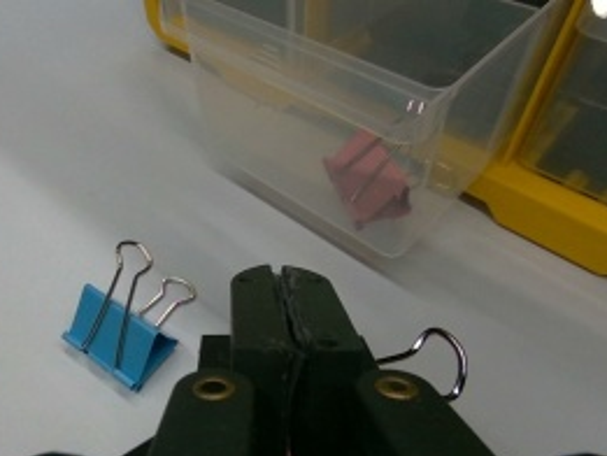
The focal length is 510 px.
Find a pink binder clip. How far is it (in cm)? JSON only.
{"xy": [370, 175], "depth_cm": 18.0}
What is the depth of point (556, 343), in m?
0.204
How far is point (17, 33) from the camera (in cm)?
39.6
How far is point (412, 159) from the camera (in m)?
0.163
